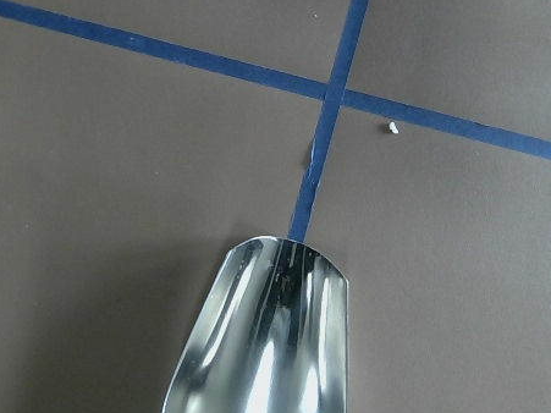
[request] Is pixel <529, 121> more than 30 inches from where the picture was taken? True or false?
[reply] False
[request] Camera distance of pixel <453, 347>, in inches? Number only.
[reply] 13.6
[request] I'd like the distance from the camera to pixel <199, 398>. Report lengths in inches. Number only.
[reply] 12.2
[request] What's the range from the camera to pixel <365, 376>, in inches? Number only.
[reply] 13.5
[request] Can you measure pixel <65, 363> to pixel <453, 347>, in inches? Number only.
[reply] 9.2
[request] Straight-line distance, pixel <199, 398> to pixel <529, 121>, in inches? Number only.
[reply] 9.9
